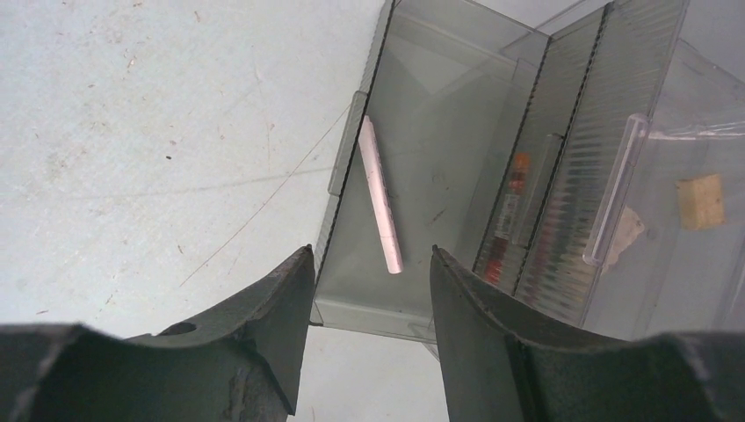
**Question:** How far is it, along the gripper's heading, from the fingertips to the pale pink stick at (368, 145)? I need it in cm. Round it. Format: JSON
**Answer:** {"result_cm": 14}

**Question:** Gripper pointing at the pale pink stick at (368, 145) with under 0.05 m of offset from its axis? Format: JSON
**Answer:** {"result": false}

